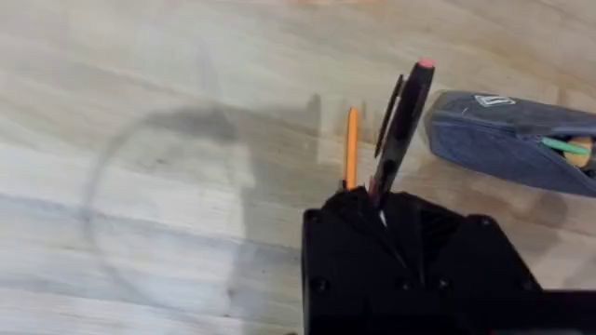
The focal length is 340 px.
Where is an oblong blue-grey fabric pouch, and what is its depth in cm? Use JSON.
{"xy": [487, 128], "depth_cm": 33.8}
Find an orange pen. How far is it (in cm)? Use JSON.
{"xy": [352, 115], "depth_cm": 38.5}
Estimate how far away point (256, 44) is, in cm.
36.4
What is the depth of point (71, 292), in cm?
35.2
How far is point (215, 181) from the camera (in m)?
0.37
